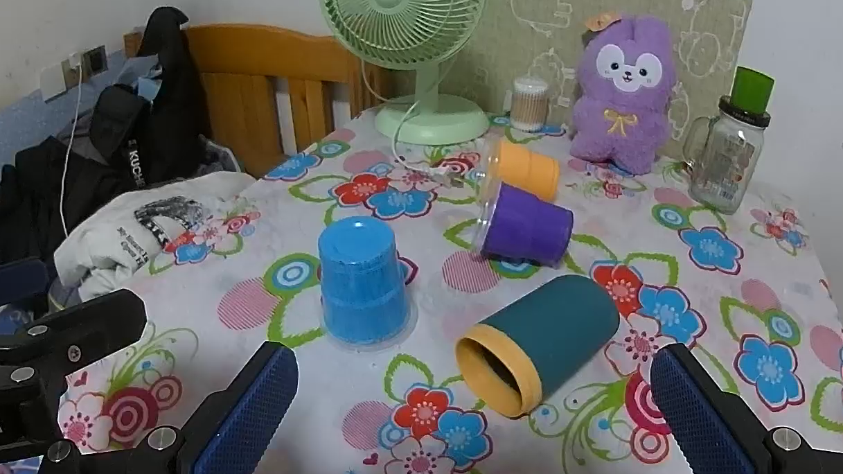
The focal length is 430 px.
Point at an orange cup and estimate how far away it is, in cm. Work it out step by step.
Pixel: (509, 161)
Endpoints: (484, 162), (559, 175)
Size in the image = sqrt((559 - 484)^2 + (175 - 162)^2) = 76 px
Physical size: about 8.2 cm
Distance from the camera = focal length * physical size / size in the image = 430 * 8.2 / 76 = 46.4 cm
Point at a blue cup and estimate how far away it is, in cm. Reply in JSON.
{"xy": [359, 262], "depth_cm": 26.2}
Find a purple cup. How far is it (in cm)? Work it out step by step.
Pixel: (517, 227)
Endpoints: (513, 259), (536, 196)
Size in the image = sqrt((536 - 513)^2 + (259 - 196)^2) = 67 px
Physical size: about 5.7 cm
Distance from the camera = focal length * physical size / size in the image = 430 * 5.7 / 67 = 36.6 cm
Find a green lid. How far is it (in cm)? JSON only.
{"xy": [751, 89], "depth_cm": 41.3}
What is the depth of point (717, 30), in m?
0.50
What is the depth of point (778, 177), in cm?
57.0
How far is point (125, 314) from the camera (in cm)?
10.4
